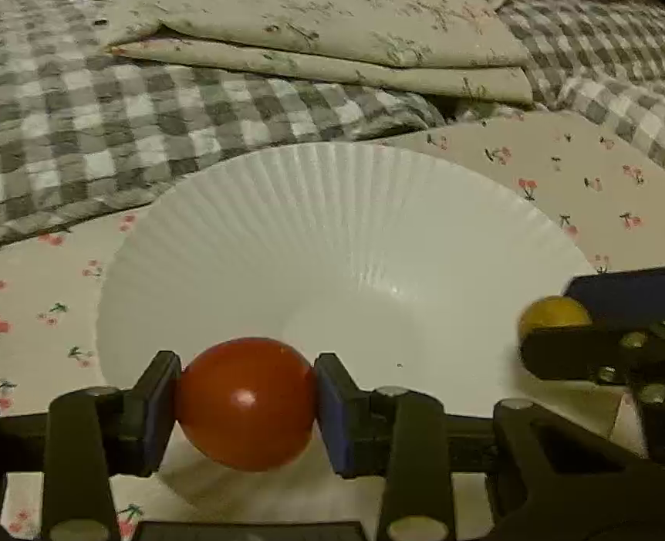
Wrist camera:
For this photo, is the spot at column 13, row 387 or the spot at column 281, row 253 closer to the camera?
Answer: The spot at column 13, row 387
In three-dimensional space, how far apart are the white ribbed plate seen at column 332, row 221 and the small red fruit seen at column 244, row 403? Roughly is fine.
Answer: 16 cm
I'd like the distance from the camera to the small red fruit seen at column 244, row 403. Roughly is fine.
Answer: 13 cm
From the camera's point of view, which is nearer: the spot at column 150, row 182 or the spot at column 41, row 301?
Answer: The spot at column 41, row 301
